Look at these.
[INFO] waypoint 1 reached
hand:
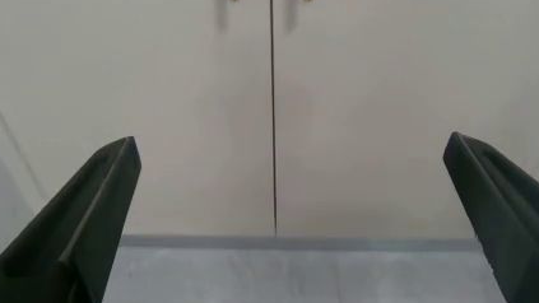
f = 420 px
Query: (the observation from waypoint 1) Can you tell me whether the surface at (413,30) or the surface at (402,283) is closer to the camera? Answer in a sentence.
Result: Of the surface at (413,30) and the surface at (402,283), the camera is closer to the surface at (413,30).
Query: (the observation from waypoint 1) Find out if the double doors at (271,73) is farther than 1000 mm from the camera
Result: nope
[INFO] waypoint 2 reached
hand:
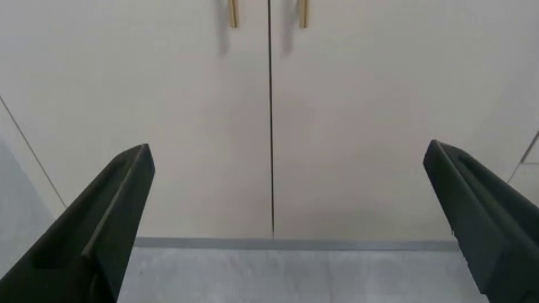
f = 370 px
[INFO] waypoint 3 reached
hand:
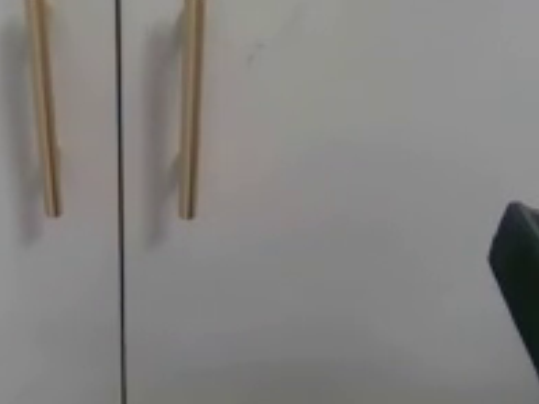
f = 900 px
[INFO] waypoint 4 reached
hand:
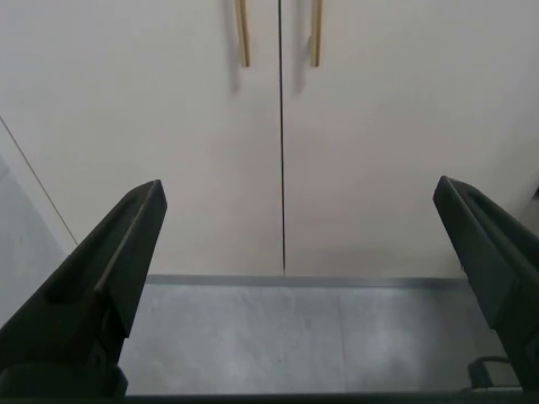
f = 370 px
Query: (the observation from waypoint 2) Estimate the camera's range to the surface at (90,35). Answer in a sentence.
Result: The surface at (90,35) sits 448 mm from the camera.
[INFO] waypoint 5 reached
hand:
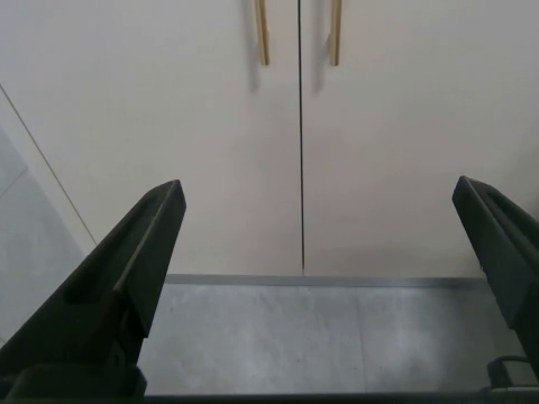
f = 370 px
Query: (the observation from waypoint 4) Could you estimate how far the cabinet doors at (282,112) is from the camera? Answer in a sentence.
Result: The distance from the camera to the cabinet doors at (282,112) is 474 mm.
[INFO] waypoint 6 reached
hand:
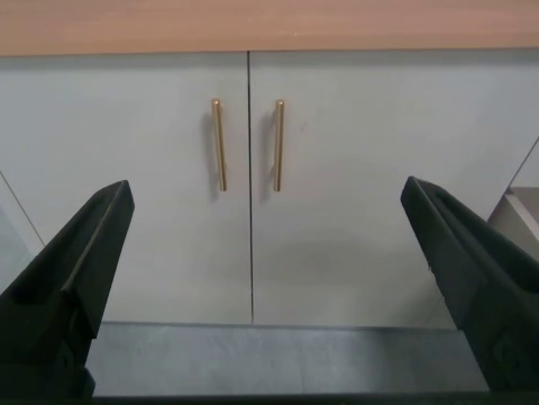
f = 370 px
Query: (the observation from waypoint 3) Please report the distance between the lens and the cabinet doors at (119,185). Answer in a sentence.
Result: From where the picture was taken, the cabinet doors at (119,185) are about 527 mm away.
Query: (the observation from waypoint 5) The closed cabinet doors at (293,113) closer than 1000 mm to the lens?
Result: yep
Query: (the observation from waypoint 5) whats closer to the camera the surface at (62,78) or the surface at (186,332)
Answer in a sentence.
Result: Measured from the camera, the closer of the surface at (62,78) and the surface at (186,332) is the surface at (62,78).
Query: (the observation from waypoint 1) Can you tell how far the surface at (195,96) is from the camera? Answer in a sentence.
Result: The scene depth at the surface at (195,96) is 536 mm.
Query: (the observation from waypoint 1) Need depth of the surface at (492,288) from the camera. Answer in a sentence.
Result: From where the picture was taken, the surface at (492,288) is about 762 mm away.
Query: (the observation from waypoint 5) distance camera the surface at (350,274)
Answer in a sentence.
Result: The distance between the camera and the surface at (350,274) comes out to 701 mm.
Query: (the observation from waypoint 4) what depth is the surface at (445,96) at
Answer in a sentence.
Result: As far as I can tell, the surface at (445,96) is 453 mm from the camera.
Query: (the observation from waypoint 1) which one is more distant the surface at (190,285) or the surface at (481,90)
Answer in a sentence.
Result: Ranking the surface at (190,285) and the surface at (481,90) by depth, the farther comes out as the surface at (190,285).
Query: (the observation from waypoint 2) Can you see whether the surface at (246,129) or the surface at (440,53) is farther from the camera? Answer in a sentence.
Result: Out of the surface at (246,129) and the surface at (440,53), the one further from the camera is the surface at (246,129).
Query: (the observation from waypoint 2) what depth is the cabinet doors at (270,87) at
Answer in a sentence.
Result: The scene depth at the cabinet doors at (270,87) is 496 mm.
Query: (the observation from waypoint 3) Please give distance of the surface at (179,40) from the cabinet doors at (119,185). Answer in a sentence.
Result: The direct distance between the surface at (179,40) and the cabinet doors at (119,185) works out to 101 mm.
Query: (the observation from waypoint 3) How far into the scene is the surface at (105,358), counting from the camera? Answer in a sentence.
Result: In camera coordinates, the surface at (105,358) has a depth of 619 mm.
